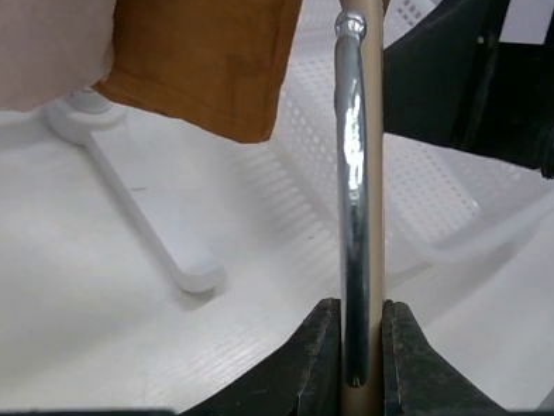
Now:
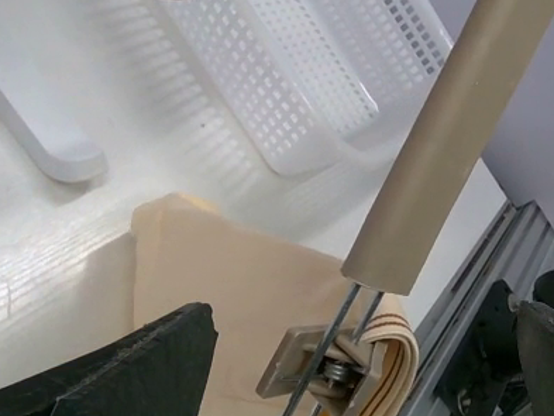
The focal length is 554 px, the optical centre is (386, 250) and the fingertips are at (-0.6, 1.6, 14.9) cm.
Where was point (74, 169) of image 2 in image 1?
[199, 281]
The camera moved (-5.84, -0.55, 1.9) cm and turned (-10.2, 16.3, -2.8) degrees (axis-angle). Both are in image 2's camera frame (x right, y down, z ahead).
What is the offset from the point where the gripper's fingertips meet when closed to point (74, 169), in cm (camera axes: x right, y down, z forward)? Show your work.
Match in image 1: (199, 281)
Lens distortion: small
Corrected for the turn = (199, 281) rotated by (10.2, -16.3, 2.8) degrees = (-3, 163)
Disparity in x = -3 − 74 = -77 px
Pixels from centre = -3 − 386 = -389 px
Depth = (focal length × move right − pixels from centre × move ahead) ÷ disparity = (554 × (-5.84) − (-389) × 1.9) ÷ (-77) = (-3235.36 − (-739.1)) ÷ (-77) = -2496.26 ÷ (-77) = 32.4 cm
Right of the camera ≈ -18.4 cm
Down from the camera ≈ -4.8 cm
From the fingertips = (right, down, depth) − fingertips = (-18.4, -4.8, 32.4) − (-0.6, 1.6, 14.9) = (-17.8, -6.4, 17.5) cm
Would the fingertips close on that exact spot? no
